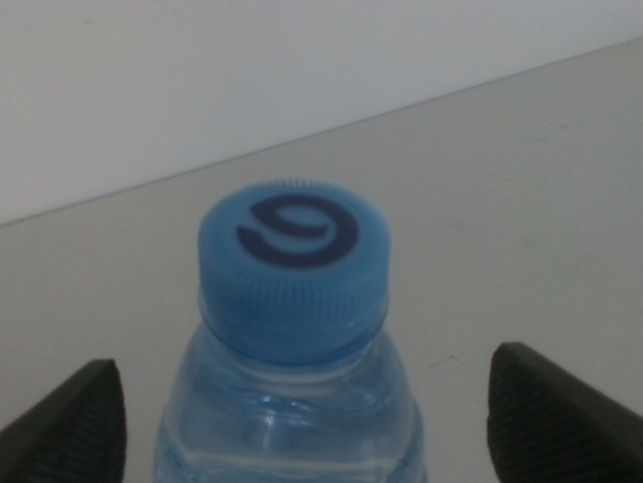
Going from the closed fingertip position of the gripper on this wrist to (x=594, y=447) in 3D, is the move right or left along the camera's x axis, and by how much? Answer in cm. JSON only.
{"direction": "right", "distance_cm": 3.8}

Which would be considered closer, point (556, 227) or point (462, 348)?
point (462, 348)

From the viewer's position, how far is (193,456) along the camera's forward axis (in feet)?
0.79

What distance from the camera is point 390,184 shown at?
41.0cm

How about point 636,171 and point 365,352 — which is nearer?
point 365,352

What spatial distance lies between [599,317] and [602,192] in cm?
12.9

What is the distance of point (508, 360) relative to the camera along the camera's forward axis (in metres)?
0.11

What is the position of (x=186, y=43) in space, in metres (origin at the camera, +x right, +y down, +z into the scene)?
(-0.078, -0.115, 0.351)

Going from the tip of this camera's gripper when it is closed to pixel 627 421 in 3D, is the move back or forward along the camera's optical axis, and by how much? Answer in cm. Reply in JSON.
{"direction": "back", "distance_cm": 3.1}

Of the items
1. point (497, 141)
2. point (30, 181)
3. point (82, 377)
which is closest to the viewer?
point (82, 377)

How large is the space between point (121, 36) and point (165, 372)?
183mm

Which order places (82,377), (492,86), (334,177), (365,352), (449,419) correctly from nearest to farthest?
(82,377)
(449,419)
(365,352)
(334,177)
(492,86)

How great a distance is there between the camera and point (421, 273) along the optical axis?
1.114 ft

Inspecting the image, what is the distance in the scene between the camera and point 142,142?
1.227 ft

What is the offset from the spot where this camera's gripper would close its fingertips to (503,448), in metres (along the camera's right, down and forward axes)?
(0.035, 0.009, -0.006)

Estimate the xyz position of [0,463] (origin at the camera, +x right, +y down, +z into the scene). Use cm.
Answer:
(-4.2, 2.9, 7.8)

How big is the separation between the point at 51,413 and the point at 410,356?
0.717 feet

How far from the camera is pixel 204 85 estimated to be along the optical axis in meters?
0.37

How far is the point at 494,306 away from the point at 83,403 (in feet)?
0.85

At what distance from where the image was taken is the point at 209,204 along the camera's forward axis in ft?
1.25

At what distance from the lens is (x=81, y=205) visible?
367 millimetres

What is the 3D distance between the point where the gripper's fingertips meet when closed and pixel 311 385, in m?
0.16

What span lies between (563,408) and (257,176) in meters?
0.34

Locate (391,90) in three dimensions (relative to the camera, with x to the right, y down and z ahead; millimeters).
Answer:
(54, -115, 467)

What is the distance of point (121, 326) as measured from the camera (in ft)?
0.96

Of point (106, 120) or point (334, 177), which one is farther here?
point (334, 177)
